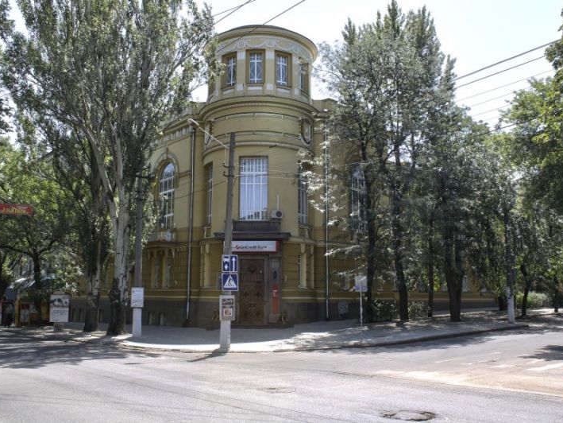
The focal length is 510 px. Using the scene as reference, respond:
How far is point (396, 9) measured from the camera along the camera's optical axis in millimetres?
25962

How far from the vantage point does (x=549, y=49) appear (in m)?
17.6

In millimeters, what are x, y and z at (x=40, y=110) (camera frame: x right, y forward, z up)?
(-10591, 22109, 4407)

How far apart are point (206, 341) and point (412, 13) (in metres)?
19.6

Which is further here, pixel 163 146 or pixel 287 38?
pixel 163 146

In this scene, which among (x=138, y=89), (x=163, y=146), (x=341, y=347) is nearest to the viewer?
(x=341, y=347)

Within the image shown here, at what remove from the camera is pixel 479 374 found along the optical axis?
11.4 m

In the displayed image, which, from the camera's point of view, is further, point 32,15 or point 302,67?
point 302,67

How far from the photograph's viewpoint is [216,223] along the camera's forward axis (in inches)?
1001

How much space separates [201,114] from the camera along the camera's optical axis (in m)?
27.6

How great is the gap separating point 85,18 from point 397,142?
14.6 meters

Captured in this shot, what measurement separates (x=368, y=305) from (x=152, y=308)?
498 inches

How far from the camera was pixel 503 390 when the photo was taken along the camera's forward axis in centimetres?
945

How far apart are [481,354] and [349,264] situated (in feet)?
43.9

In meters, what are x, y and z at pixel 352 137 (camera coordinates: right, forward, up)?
(3.39, 24.31, 3.53)

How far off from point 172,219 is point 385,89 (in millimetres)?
14197

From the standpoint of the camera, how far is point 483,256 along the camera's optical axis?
80.9ft

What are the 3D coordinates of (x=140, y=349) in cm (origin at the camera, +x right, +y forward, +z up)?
(-508, 1821, -496)

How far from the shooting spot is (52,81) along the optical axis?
20.8 metres

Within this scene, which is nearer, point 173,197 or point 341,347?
point 341,347

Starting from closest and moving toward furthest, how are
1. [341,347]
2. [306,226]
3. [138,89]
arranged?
[341,347], [138,89], [306,226]

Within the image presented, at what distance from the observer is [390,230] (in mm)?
23581

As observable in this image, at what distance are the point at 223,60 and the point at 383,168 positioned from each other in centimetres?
1048
